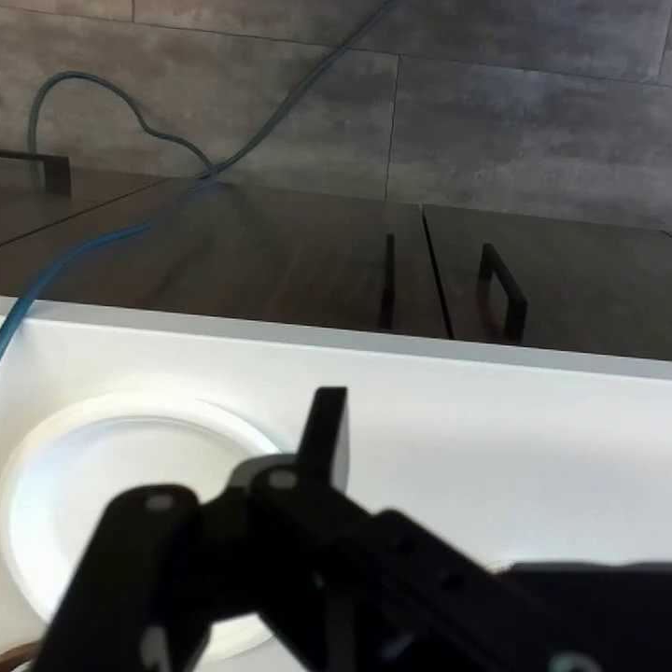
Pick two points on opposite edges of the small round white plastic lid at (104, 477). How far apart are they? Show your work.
Real size ≈ 17.6 cm
Edge pixels: (2, 553), (205, 403)
Size in the image = √((205 - 2)² + (553 - 403)²) = 252 px
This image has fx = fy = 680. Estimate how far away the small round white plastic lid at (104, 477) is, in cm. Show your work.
Depth = focal length · real size / size in the image = 680 · 17.6 / 252 = 47.5 cm
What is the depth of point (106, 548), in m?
0.097
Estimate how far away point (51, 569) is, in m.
0.491
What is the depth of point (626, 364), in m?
0.479
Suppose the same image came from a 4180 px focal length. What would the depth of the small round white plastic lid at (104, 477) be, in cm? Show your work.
Depth = focal length · real size / size in the image = 4180 · 17.6 / 252 = 291.9 cm
